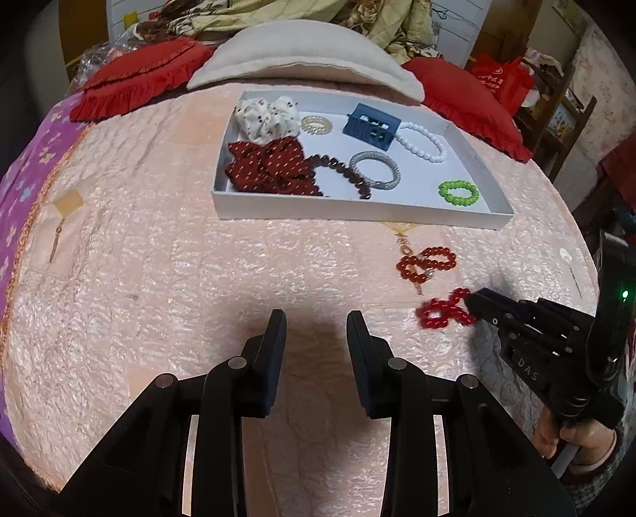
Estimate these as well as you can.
- If I'm looking through this camera, how far away is the pink quilted bed at pixel 159,259? Answer in a sentence.
- The depth is 172 mm.
- Distance to the blue hair clip at pixel 372,126 exceeds distance to the white tray at pixel 358,209 by how much? Answer in a sentence.
- Depth difference is 59 mm.
- Need depth of the dark red dotted scrunchie at pixel 270,167 from the camera. Tell me briefly.
- Roughly 206 mm.
- Report the point-to-point distance between the surface at 262,240 and the blue hair clip at pixel 372,126. Tell me briefly.
- Just about 194 mm.
- Let me know the depth of the surface at 327,280. Tell me briefly.
- Maybe 186 mm.
- If I'm looking through this camera, how far away is the surface at 235,345? Answer in a sentence.
- I'd say 152 mm.
- Which one is closer to the lens, the surface at 334,333 or the surface at 316,160, in this image? Answer in a sentence.
- That would be the surface at 334,333.
- What's farther from the viewpoint: the surface at 145,289 or the surface at 190,132? Tell me briefly.
- The surface at 190,132.
